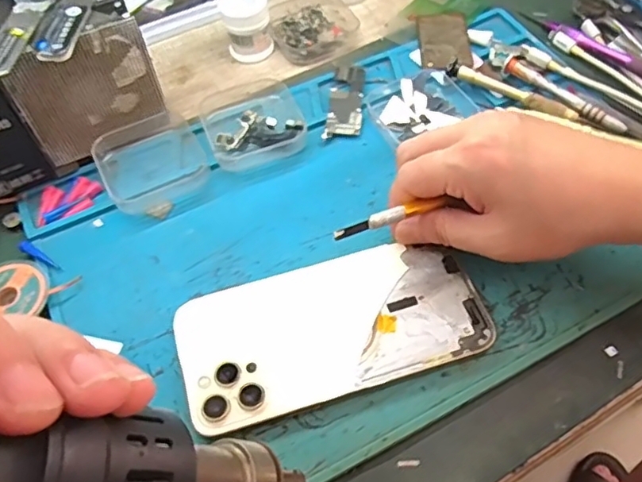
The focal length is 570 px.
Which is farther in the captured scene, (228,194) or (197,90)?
(197,90)

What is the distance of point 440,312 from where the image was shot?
30.3 centimetres

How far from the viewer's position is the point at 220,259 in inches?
13.37

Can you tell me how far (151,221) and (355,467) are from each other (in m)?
0.189

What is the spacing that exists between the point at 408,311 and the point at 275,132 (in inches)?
6.12

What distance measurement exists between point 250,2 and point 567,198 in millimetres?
275

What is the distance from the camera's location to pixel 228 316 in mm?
312

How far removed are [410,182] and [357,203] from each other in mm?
63

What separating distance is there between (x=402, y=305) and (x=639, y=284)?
13.3cm

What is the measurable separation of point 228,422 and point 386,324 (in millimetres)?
94

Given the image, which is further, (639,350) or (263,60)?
(263,60)

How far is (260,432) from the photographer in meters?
0.283

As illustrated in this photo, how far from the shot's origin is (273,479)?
0.606ft

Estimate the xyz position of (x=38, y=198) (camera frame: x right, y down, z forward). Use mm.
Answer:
(-175, -26, 367)

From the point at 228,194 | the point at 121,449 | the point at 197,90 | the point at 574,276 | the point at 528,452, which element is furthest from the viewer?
the point at 197,90

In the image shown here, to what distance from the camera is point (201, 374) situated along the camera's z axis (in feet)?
0.957

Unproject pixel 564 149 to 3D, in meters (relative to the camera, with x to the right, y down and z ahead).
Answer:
(0.116, -0.043, 0.266)

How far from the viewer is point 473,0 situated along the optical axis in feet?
1.489

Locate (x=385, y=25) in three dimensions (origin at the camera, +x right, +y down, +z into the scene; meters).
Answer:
(0.050, -0.166, 0.445)

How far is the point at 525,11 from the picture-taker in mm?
455

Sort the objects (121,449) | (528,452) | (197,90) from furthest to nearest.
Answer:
1. (197,90)
2. (528,452)
3. (121,449)

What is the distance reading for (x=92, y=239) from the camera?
0.352m
